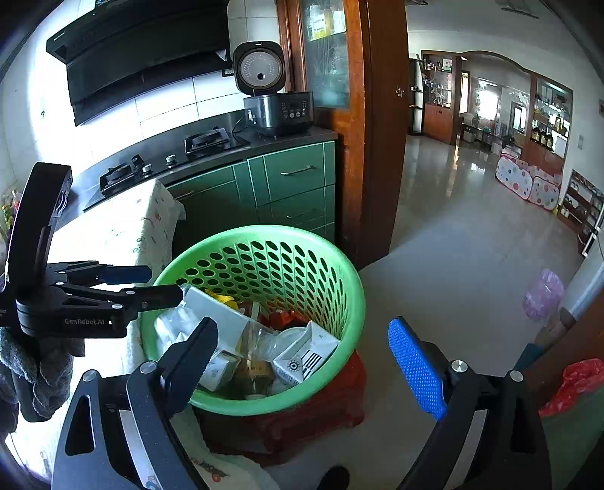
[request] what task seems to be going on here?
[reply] sorting or picking items from a basket
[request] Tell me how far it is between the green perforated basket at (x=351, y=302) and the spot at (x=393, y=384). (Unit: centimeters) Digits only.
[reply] 82.3
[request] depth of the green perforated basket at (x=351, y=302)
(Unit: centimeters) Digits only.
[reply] 24.4
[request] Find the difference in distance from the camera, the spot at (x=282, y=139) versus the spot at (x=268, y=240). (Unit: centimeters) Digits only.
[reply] 47.8
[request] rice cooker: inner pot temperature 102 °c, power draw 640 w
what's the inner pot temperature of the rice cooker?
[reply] the rice cooker's inner pot is at 102 °c.
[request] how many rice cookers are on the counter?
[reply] just one
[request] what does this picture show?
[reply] a wide view of a kitchen with black grippers around a green plastic basket full of assorted items, with a stove and green cabinets behind it and a tiled hallway to the right.
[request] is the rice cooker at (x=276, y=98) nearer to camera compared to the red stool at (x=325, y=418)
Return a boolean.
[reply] False
